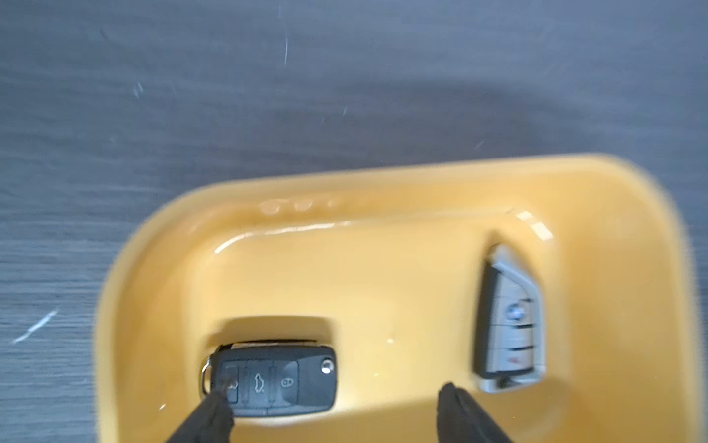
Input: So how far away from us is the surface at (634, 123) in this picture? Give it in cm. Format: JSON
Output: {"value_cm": 24.1}
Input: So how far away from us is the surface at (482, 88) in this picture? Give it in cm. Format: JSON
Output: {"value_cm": 21.5}
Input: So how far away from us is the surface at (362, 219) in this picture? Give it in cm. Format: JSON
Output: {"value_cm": 18.5}
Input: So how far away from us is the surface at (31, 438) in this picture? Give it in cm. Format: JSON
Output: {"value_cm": 15.1}
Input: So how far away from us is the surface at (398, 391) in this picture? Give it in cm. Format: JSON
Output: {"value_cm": 18.9}
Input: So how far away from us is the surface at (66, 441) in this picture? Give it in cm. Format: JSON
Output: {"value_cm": 15.5}
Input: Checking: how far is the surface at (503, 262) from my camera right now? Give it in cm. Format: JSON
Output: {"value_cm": 19.3}
